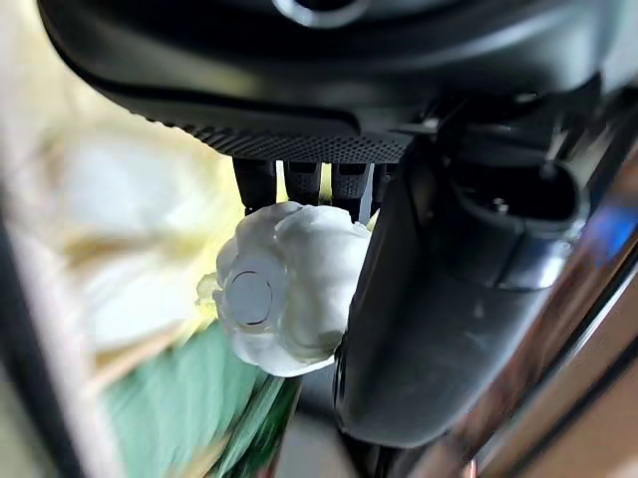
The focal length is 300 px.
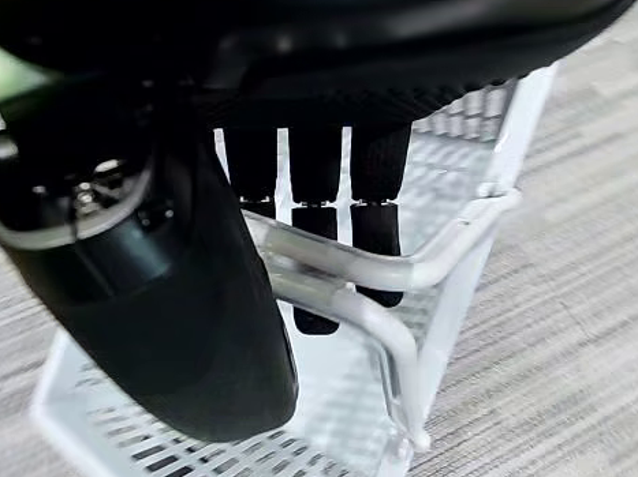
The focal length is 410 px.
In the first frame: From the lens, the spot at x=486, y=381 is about 62 millimetres away.
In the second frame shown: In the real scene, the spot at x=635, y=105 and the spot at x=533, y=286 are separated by 470 millimetres, point to point.
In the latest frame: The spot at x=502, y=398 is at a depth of 608 millimetres.
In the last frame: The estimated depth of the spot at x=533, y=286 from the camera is 685 millimetres.
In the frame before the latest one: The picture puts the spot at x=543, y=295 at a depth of 50 millimetres.
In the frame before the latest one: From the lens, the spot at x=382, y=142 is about 65 millimetres away.
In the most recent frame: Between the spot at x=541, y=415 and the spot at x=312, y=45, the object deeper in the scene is the spot at x=541, y=415.
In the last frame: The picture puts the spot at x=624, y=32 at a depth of 969 millimetres.
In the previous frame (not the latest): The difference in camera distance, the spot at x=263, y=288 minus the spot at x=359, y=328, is 34 millimetres.
